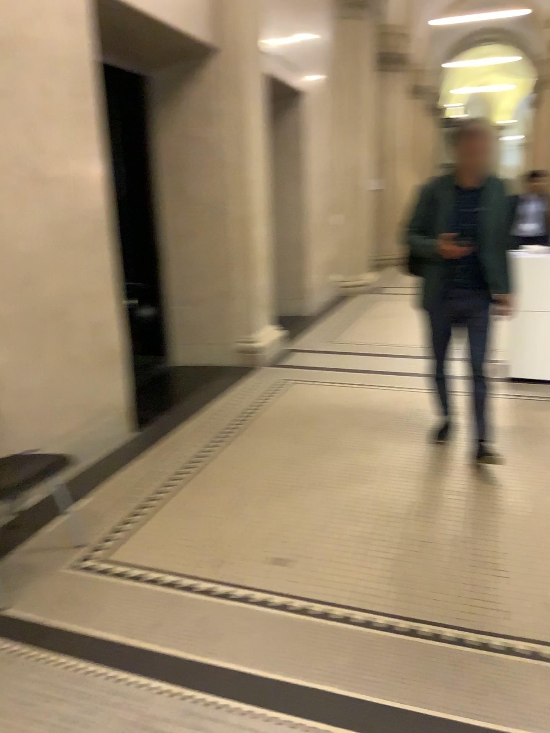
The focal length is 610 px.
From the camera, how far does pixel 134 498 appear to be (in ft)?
10.6

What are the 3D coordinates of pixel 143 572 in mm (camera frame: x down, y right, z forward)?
(865, -552, 2547)

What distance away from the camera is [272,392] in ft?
16.0

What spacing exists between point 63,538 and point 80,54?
8.38 feet

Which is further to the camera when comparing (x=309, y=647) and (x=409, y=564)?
(x=409, y=564)

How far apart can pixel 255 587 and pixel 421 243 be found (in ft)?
6.81

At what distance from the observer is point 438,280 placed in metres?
3.47

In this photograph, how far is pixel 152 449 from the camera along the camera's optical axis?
12.6 ft

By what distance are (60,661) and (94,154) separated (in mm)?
2618

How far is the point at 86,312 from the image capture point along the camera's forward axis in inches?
142

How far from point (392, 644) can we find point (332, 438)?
1.92 metres

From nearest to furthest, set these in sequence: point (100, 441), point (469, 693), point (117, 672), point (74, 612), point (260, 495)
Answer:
point (469, 693) → point (117, 672) → point (74, 612) → point (260, 495) → point (100, 441)

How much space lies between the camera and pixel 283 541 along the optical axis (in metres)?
2.77

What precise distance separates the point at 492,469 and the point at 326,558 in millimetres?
1305

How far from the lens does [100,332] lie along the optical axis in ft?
12.0

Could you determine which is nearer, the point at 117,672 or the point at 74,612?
the point at 117,672

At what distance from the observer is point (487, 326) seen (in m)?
3.47

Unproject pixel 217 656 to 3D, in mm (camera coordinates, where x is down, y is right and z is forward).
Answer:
(986, -198, 2074)

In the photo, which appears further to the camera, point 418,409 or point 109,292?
point 418,409

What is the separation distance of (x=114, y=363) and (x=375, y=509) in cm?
181

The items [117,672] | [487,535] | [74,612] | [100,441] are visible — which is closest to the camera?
[117,672]

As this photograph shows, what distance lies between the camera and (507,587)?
2.39m

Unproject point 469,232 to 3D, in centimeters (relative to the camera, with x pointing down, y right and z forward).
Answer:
(-73, 107, 338)
